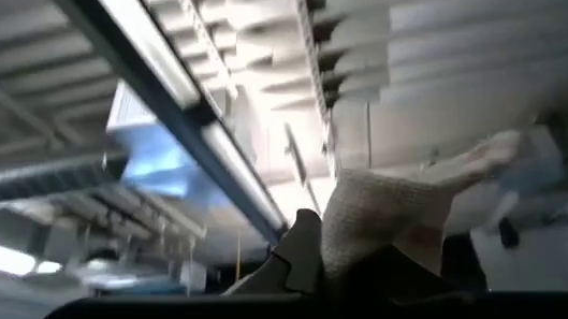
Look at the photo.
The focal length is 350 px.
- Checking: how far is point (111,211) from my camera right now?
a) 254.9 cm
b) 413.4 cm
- a) 254.9 cm
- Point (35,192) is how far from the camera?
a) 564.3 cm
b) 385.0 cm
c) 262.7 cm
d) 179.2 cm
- d) 179.2 cm
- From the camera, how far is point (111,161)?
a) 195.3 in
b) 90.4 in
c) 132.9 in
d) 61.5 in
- d) 61.5 in
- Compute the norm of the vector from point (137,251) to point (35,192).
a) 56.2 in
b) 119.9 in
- a) 56.2 in
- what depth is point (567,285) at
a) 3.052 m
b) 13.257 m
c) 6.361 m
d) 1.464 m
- a) 3.052 m
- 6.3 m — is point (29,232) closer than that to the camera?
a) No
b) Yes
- b) Yes
